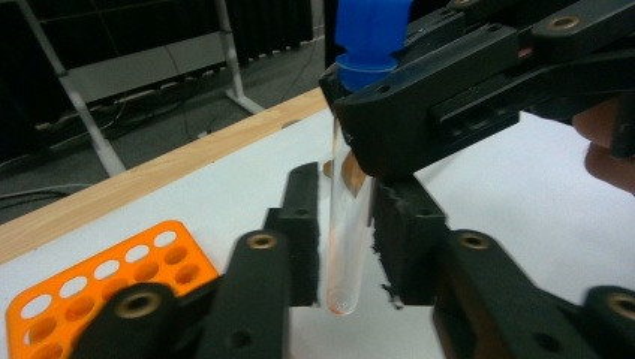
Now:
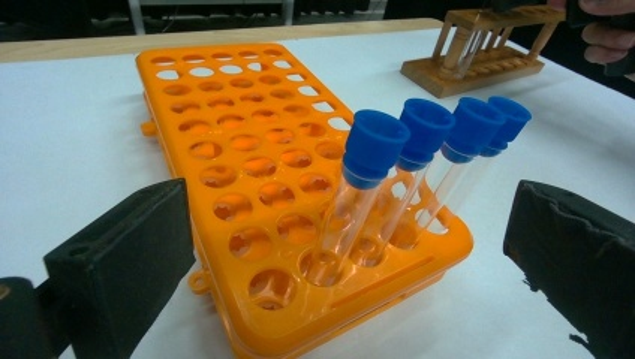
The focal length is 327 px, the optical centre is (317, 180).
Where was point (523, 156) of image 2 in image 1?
hidden
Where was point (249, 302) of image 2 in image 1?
out of view
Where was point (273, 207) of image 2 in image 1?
out of view
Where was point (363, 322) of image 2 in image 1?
out of view
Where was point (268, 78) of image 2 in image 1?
hidden
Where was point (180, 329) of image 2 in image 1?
out of view
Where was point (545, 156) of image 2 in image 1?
hidden
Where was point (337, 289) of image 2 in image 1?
out of view
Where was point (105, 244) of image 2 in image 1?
on the gripper
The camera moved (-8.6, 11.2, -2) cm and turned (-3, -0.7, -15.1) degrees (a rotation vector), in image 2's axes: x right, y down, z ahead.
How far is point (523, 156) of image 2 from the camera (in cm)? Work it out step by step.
Match in image 1: hidden, so can't triangulate
Depth ≈ 31.6 cm
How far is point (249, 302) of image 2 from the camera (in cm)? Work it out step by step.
Match in image 1: out of view, so can't triangulate
Depth ≈ 12.1 cm
